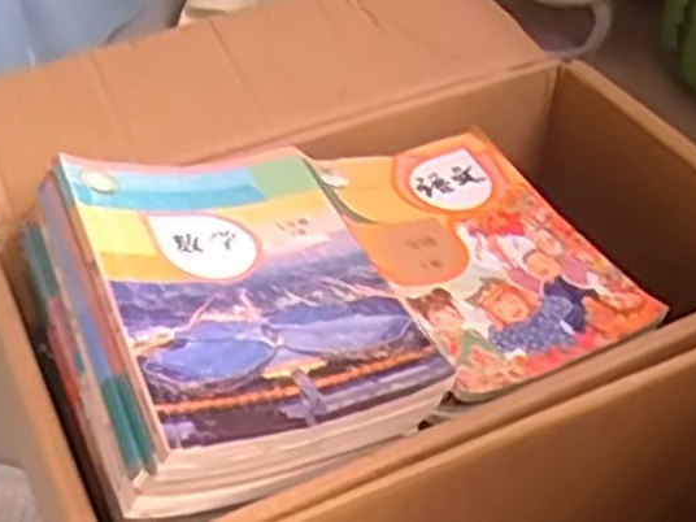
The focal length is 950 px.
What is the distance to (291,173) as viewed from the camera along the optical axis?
0.744 metres

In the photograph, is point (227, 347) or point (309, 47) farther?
point (309, 47)

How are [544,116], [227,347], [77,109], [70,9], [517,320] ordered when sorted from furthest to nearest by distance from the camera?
[70,9] → [544,116] → [77,109] → [517,320] → [227,347]

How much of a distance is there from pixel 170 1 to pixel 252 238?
3.209 ft

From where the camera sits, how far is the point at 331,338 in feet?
1.993

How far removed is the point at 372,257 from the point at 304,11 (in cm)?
28.6

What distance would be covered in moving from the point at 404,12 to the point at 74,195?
37.2 centimetres

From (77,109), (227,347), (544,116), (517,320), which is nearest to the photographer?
(227,347)

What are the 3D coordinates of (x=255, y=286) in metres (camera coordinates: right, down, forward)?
(-0.062, 0.017, 0.635)

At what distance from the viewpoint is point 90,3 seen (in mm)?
1250

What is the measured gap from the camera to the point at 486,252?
0.736 metres

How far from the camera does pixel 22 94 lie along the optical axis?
0.778m

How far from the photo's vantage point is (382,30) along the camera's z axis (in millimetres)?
855

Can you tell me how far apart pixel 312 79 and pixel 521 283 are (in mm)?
252

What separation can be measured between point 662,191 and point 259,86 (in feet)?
1.175

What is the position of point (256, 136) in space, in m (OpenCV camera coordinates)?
(-0.074, -0.101, 0.773)

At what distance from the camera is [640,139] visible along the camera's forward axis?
2.619 ft

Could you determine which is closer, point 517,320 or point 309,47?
point 517,320

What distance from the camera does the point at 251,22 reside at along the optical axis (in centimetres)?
86.1

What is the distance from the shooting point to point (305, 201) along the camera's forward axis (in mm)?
716

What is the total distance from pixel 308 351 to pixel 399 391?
0.064 m

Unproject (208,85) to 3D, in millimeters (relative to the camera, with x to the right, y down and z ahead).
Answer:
(-118, -149, 810)

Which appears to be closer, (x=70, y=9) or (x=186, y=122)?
(x=186, y=122)
